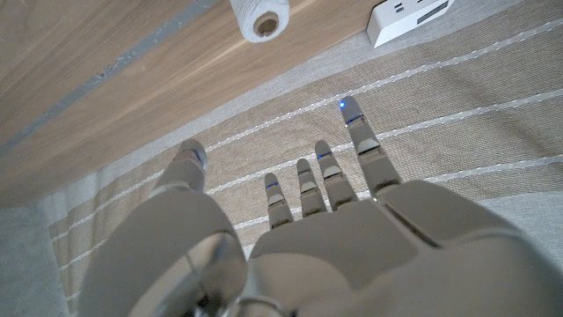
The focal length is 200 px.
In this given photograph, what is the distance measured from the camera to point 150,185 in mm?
624

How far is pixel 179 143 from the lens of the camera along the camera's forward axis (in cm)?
58.9

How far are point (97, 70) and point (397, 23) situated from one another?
51.3 centimetres

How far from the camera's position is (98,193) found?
0.69 metres

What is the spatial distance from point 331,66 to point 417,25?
0.583 feet

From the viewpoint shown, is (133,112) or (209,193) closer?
(133,112)

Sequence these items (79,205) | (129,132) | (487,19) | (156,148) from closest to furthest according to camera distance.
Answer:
1. (487,19)
2. (129,132)
3. (156,148)
4. (79,205)

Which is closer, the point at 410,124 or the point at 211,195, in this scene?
the point at 410,124

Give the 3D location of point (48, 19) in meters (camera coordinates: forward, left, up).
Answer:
(0.207, 0.241, 0.140)

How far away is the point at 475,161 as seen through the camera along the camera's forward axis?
15.22 inches

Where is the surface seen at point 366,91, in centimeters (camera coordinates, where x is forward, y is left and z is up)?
(44.2, -20.2, 15.0)

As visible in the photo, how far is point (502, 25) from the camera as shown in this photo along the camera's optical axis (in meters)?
0.37

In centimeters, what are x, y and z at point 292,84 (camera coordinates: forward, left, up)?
(49.1, -3.9, 18.1)

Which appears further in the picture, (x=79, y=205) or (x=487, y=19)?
(x=79, y=205)

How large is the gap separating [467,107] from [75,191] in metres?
1.20

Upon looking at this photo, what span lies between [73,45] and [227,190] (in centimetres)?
38.2

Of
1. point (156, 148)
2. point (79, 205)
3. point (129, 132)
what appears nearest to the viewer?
point (129, 132)

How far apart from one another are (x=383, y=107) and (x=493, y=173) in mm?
231

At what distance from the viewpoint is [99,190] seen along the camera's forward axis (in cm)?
69.2

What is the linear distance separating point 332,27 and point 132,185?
716 millimetres

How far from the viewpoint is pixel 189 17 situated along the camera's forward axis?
0.857 ft

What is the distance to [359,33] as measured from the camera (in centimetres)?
44.6

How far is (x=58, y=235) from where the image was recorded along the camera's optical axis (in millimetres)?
765
